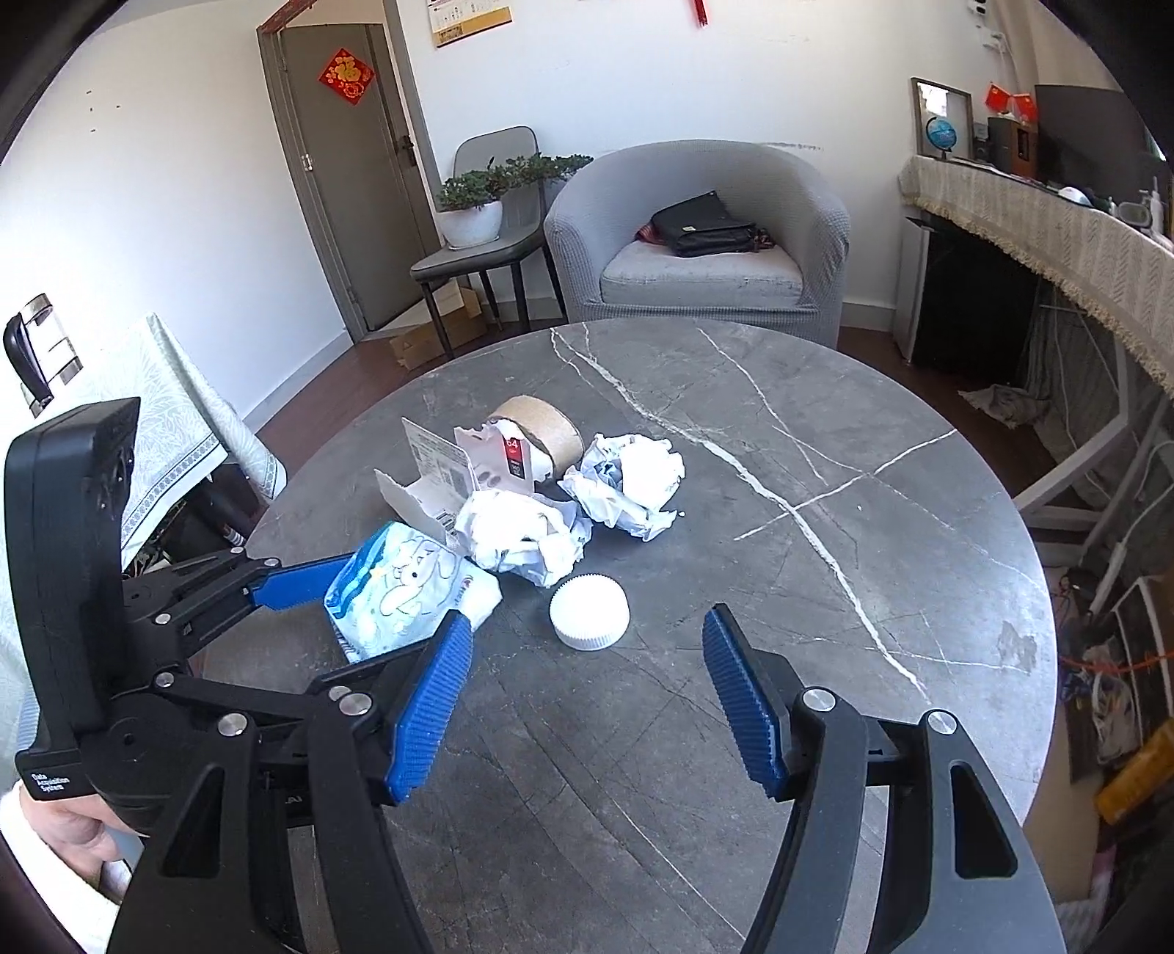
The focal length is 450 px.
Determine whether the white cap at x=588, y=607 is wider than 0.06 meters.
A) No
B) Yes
A)
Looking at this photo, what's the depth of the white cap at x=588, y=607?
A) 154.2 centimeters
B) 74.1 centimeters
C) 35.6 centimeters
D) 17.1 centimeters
D)
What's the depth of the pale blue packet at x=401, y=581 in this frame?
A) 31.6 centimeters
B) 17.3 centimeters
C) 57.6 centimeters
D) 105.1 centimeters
B)
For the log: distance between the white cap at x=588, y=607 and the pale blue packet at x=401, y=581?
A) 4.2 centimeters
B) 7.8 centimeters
B)
